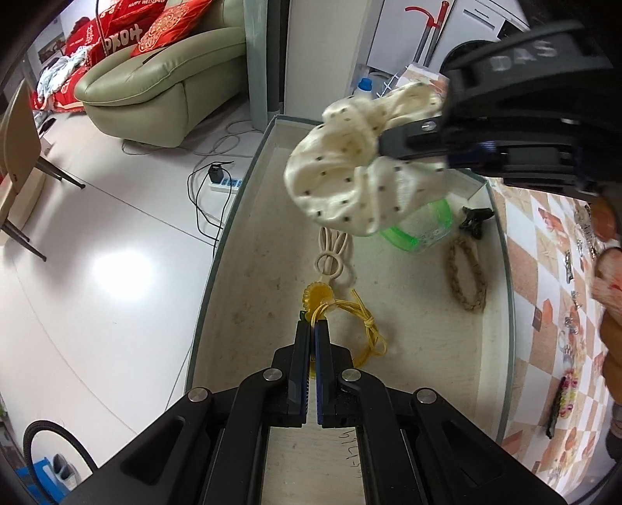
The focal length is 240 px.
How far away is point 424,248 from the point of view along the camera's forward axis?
0.574 ft

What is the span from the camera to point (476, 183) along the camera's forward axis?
0.612 ft

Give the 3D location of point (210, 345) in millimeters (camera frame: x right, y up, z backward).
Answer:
(-59, -46, -122)

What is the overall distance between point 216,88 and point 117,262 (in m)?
0.75

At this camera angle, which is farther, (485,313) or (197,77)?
(197,77)

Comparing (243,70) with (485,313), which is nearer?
(485,313)

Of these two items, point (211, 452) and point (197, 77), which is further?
point (197, 77)

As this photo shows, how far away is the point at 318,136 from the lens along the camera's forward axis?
105mm

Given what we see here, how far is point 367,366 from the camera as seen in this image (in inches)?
5.50

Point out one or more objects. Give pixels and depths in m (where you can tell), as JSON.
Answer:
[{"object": "tray", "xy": [233, 218], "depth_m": 0.135}, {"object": "cream rabbit-ear tie", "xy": [332, 256]}, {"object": "scrunchie", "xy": [350, 171], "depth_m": 0.107}, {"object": "braided tan bracelet", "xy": [467, 276]}, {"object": "green bangle", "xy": [424, 229]}, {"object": "yellow cord bracelet", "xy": [352, 326]}]

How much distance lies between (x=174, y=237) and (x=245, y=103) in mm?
812

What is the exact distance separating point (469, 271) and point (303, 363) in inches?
6.63

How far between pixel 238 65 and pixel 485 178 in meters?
0.97

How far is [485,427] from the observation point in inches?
4.65

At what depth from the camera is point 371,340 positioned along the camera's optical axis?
14.0 cm

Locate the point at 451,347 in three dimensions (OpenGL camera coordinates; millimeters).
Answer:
(104, -62, -152)

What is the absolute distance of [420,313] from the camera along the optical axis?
158 mm

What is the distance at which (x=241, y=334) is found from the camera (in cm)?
14.0
